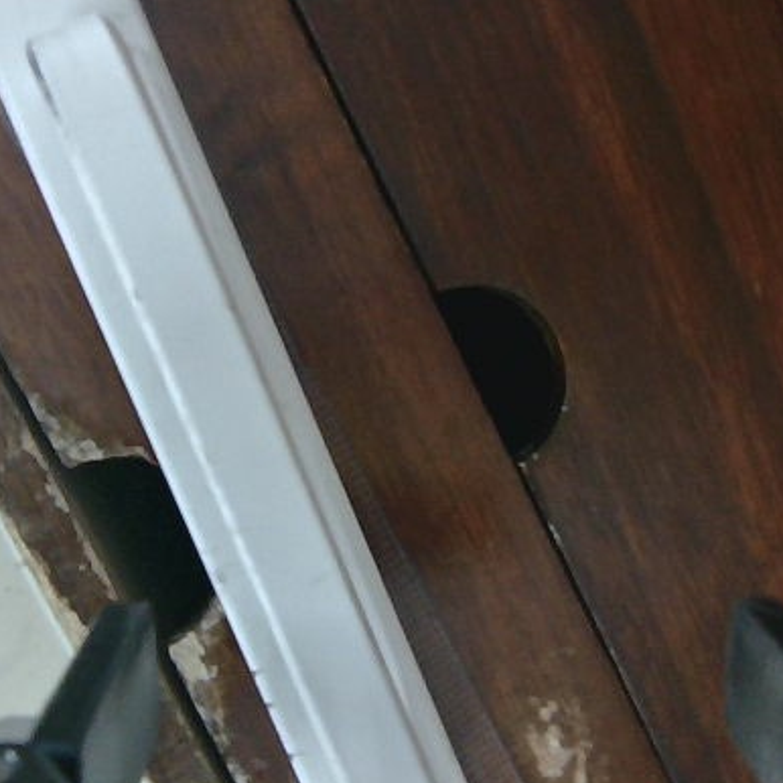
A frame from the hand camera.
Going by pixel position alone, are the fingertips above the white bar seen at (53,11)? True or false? False
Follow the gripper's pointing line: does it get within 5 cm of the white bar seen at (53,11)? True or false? False
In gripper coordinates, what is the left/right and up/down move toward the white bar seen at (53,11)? Left 6.6 cm; up 9.7 cm
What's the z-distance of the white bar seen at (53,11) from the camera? About 16.3 cm
